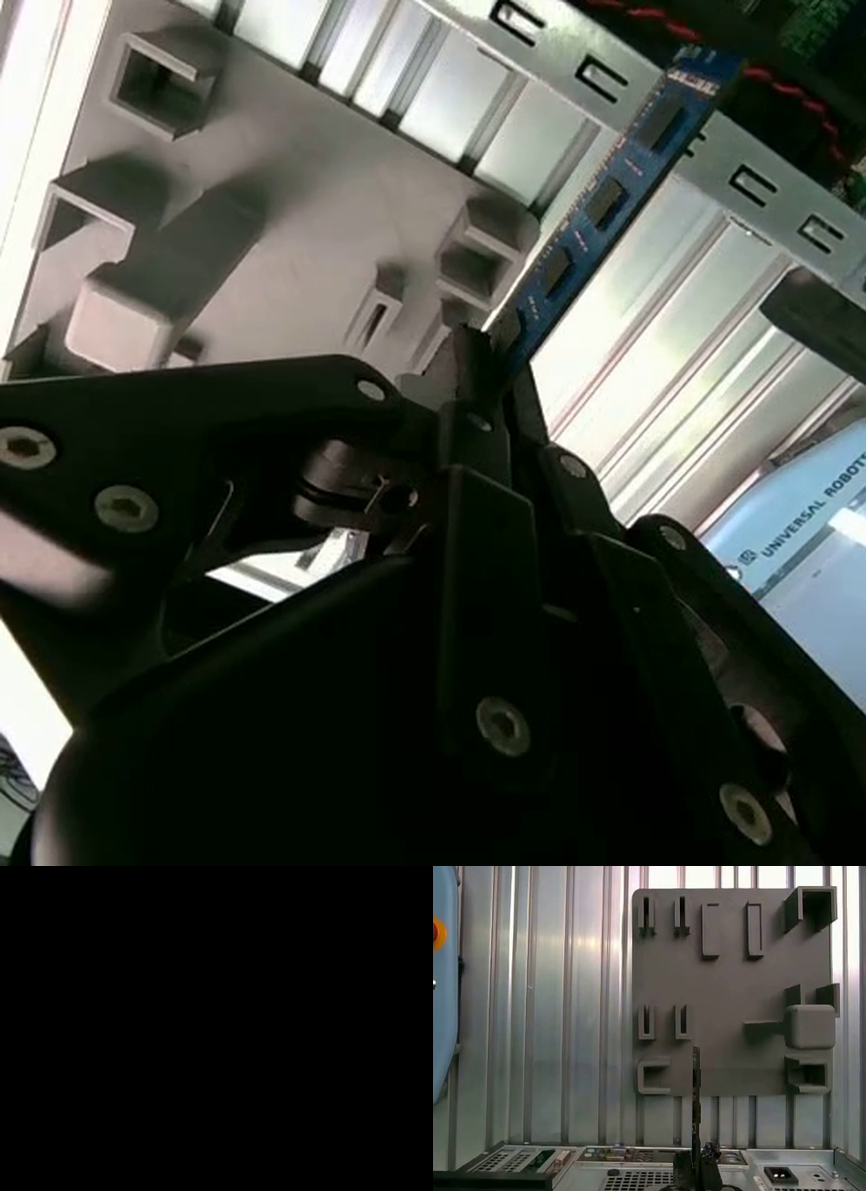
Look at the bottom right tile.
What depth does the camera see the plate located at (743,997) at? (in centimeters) 35.1 cm.
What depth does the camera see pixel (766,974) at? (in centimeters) 35.0 cm.
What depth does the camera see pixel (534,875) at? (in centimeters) 37.3 cm.
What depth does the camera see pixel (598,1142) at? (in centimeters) 36.4 cm.
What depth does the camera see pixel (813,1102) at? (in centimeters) 35.2 cm.
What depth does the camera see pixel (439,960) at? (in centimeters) 34.2 cm.
